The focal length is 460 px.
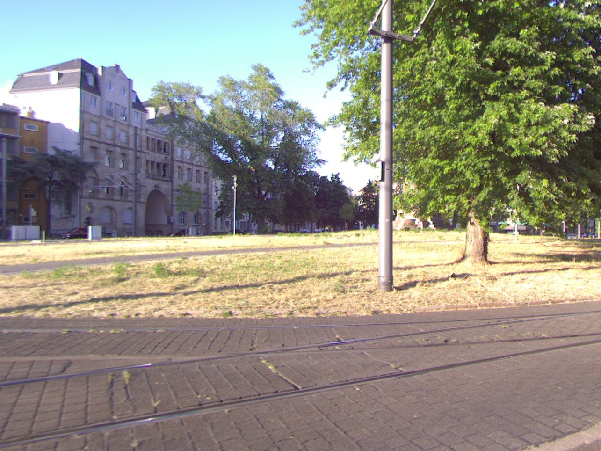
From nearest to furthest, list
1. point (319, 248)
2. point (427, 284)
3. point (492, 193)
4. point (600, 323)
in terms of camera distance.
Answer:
point (600, 323)
point (427, 284)
point (492, 193)
point (319, 248)

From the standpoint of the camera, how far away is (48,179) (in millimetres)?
65179

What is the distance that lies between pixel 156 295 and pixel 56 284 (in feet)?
10.00

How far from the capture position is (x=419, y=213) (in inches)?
580

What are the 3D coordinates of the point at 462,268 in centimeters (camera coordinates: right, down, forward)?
(429, 110, 1182)

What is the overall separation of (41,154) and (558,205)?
6293 cm

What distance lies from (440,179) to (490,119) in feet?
12.8

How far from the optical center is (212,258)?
1450 cm

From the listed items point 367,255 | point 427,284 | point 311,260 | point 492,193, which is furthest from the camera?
point 367,255

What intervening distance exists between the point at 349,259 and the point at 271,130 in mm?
48716

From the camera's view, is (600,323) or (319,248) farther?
(319,248)

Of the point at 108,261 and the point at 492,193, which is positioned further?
the point at 108,261

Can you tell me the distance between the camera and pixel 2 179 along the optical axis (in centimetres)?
5730

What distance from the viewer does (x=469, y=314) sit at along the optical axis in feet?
24.7

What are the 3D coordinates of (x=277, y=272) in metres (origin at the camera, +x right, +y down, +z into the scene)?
(-0.53, 1.12, 11.41)

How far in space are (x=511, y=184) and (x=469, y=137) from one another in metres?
2.60

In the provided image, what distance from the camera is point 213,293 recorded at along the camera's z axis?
9.06 metres

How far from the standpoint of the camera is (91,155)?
232 feet

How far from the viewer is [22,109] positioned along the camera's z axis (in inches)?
2743

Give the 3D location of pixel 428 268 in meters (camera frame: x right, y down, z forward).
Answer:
(3.36, 1.08, 11.81)

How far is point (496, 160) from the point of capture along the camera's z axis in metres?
11.3

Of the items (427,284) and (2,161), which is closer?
(427,284)

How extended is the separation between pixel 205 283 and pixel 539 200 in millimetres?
8599
